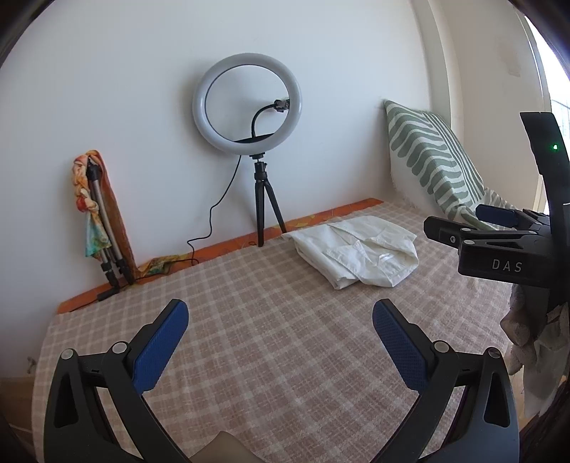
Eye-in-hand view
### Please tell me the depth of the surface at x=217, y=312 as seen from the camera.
Somewhere near 13.2 inches.

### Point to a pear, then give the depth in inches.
I don't see the pear anywhere in the frame.

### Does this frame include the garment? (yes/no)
yes

